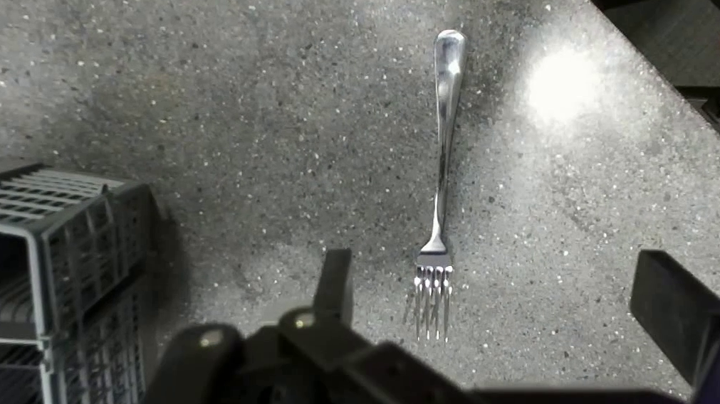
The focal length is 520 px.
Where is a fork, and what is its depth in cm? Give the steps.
Pixel: (434, 262)
Edges: (430, 337), (448, 30)
Size in pixels = √((448 − 430)² + (337 − 30)²) = 308 px
Actual size ≈ 21.2 cm
Distance from the camera = focal length × actual size / size in pixels = 520 × 21.2 / 308 = 35.8 cm
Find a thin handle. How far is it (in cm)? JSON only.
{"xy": [450, 40], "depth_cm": 32.4}
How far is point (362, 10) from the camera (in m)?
0.32
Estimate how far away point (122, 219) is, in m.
0.31
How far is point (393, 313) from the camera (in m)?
0.37
